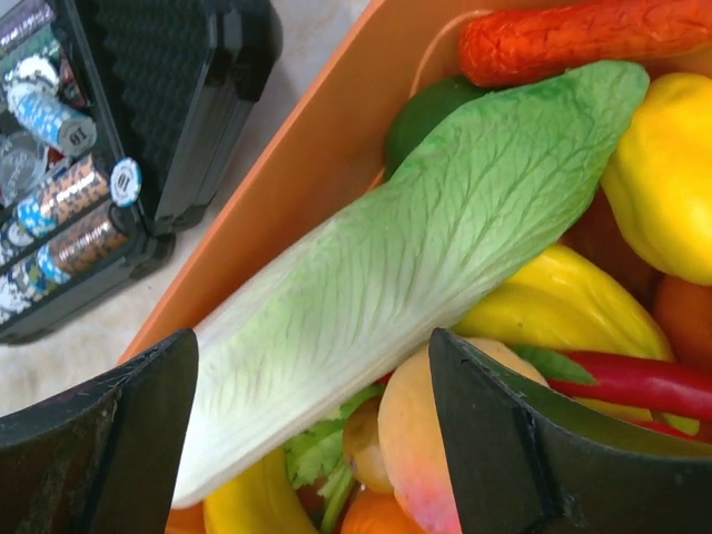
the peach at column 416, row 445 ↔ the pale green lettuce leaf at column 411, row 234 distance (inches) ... 3.4
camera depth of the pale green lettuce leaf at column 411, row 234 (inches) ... 8.2
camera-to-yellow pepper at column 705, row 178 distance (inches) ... 8.0
